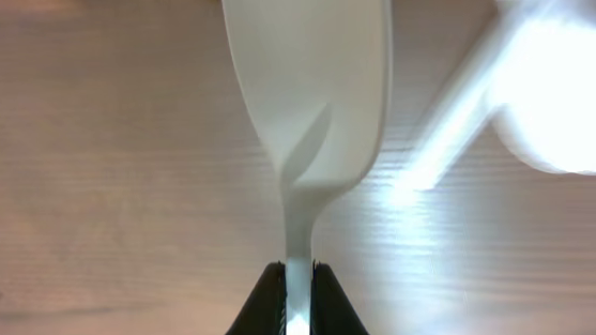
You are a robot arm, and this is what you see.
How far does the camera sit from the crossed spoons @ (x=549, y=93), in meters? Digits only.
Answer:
0.143
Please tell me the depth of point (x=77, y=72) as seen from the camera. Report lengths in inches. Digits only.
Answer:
6.2
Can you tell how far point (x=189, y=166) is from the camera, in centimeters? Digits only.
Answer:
17.9
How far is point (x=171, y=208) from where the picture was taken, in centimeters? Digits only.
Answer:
19.4
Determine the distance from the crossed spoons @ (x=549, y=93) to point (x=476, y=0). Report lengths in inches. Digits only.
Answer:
2.0
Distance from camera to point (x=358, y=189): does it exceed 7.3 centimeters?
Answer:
yes
